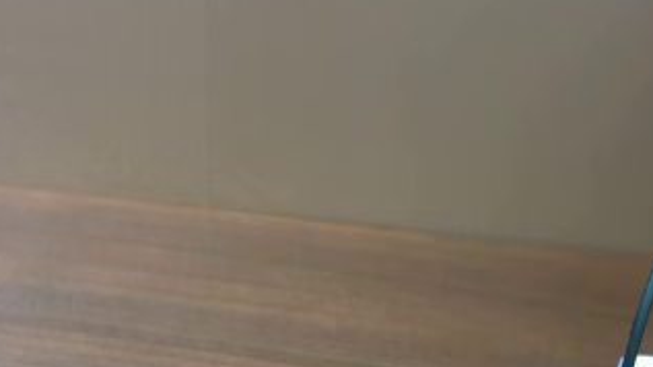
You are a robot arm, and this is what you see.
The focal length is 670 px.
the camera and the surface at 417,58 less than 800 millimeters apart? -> yep
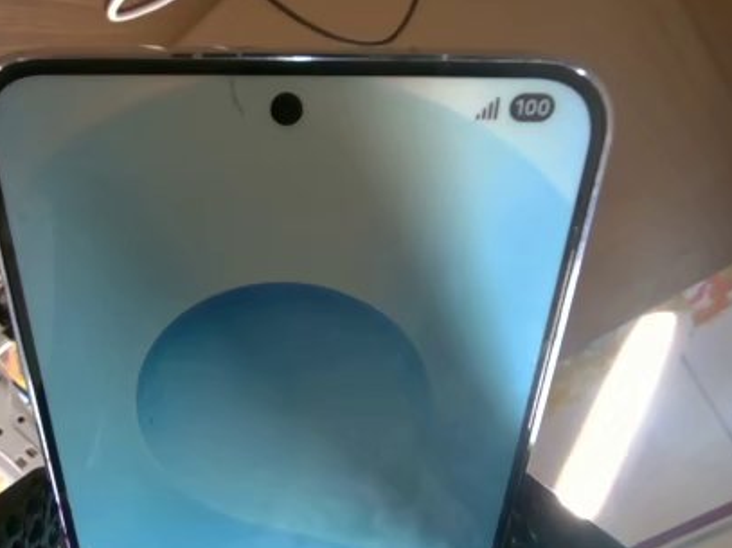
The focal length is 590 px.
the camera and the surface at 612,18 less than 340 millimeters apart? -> nope
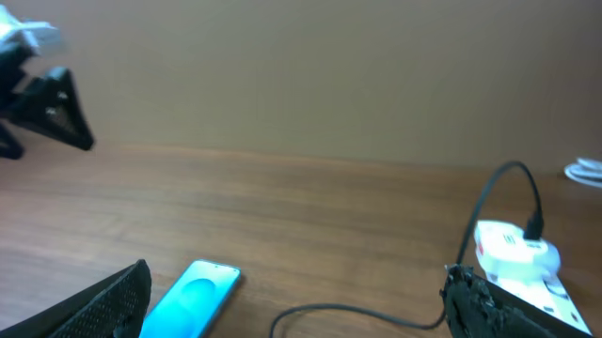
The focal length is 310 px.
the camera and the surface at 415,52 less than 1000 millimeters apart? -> yep
